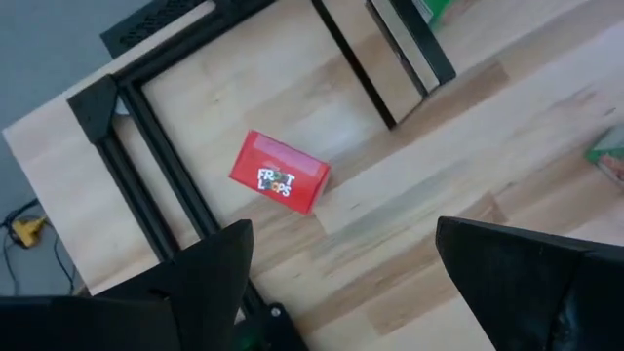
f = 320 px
The physical width of the red box at pixel x=274, y=170 comes out to 4.1 centimetres.
Physically, the red box at pixel x=274, y=170 is about 7.1 centimetres in length.
Seen from the camera, the red box at pixel x=274, y=170 lies at a depth of 24.4 centimetres.
